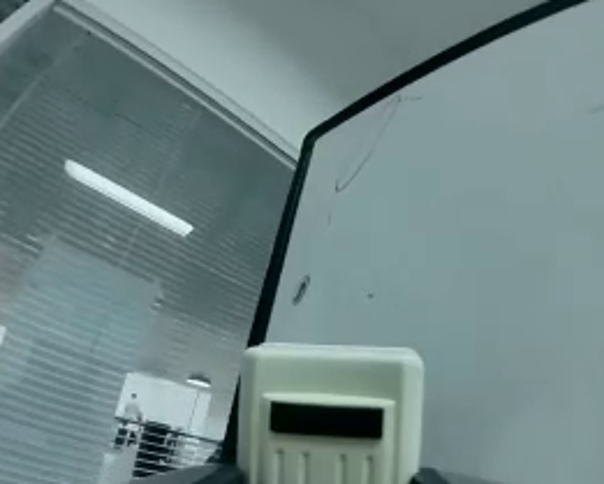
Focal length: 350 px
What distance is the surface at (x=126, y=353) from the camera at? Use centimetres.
80.1 centimetres.
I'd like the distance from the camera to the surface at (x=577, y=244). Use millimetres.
133 millimetres.
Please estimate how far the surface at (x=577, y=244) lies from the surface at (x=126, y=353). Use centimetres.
91.9 centimetres.
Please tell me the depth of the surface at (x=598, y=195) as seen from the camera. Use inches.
5.3 inches.
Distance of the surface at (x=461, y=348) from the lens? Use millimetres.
150 millimetres.
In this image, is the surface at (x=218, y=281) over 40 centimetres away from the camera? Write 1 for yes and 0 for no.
1
